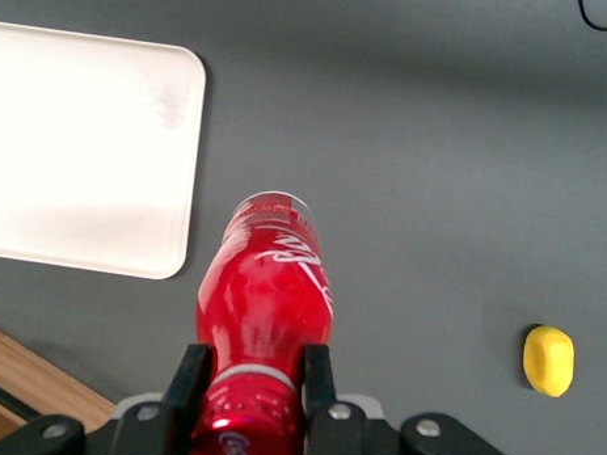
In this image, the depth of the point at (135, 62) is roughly 21.5in.
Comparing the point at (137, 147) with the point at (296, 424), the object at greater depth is the point at (137, 147).
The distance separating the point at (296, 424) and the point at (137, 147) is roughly 19.8in.
